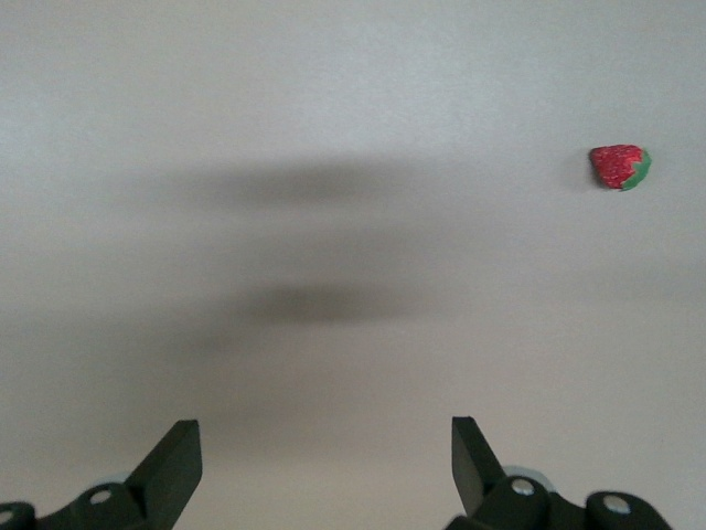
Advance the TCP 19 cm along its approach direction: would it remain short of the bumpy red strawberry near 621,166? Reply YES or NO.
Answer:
NO
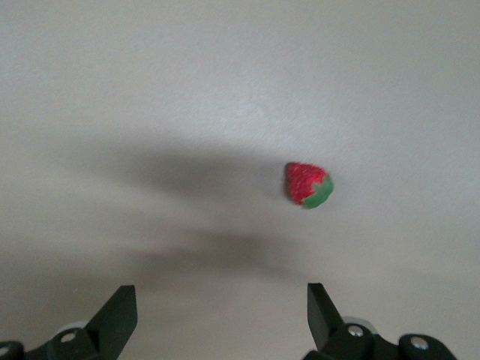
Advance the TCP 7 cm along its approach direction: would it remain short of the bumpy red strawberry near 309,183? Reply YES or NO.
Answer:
NO
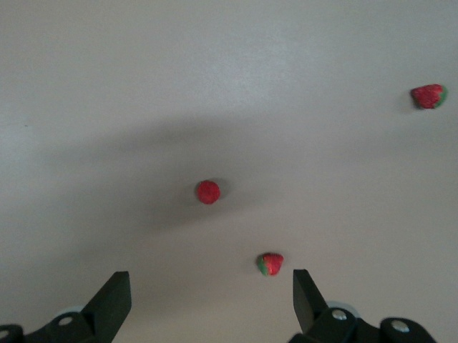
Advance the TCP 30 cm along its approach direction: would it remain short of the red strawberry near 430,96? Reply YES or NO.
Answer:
NO
